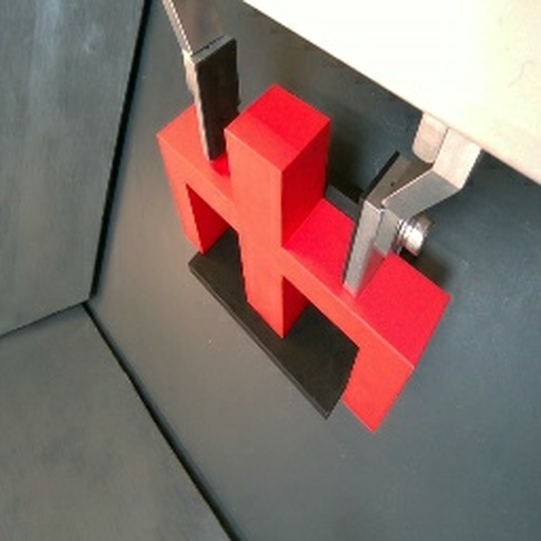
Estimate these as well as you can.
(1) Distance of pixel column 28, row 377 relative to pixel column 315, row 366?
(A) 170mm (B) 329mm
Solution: B
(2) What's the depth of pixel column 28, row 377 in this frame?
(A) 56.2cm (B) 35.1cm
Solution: B
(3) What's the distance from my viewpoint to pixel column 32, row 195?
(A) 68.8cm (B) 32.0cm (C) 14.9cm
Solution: B
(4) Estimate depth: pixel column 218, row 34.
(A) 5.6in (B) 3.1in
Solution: A
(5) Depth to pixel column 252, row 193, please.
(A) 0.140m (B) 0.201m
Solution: A
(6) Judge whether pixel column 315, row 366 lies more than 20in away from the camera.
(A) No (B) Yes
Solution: A
